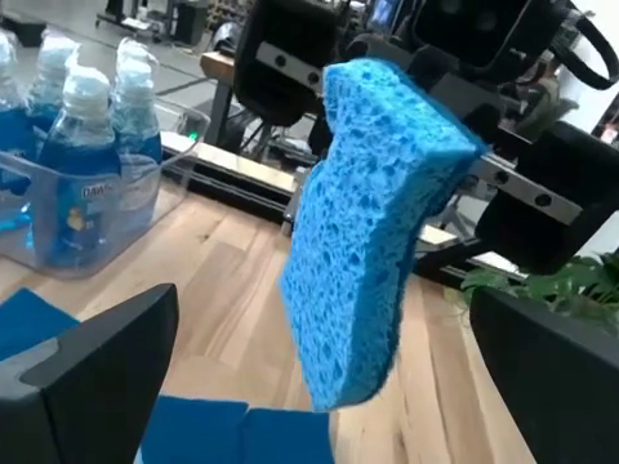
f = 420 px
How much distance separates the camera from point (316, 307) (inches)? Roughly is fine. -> 5 inches
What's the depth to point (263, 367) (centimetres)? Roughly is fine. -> 34 centimetres
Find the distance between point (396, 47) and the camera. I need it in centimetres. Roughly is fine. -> 19 centimetres
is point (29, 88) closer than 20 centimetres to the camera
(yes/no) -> no
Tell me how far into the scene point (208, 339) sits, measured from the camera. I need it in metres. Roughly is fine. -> 0.35 metres
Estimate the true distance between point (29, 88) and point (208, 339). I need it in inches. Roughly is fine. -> 11 inches
